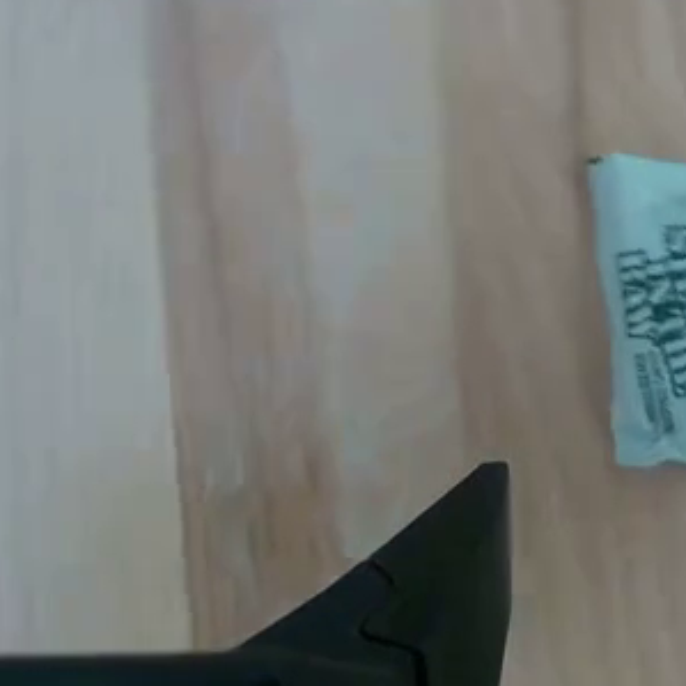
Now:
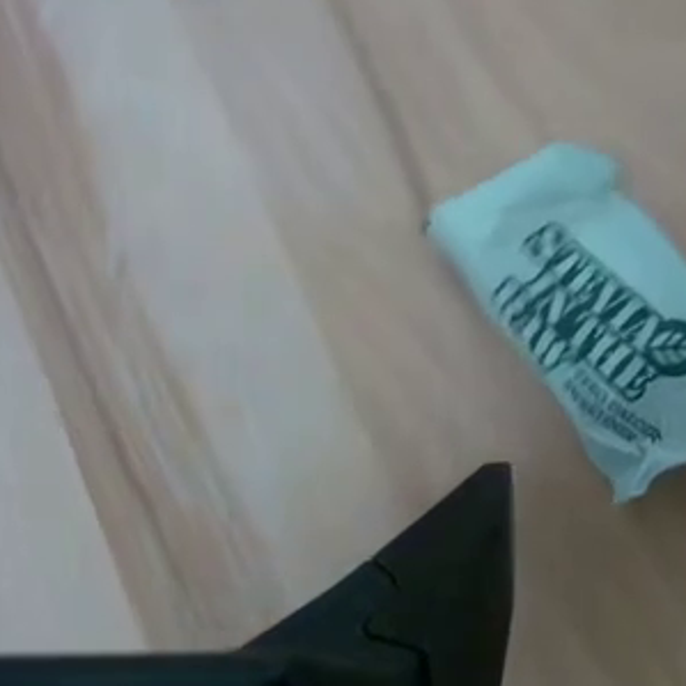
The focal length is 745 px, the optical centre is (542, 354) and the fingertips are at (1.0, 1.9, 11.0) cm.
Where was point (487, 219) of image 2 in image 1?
[650, 193]
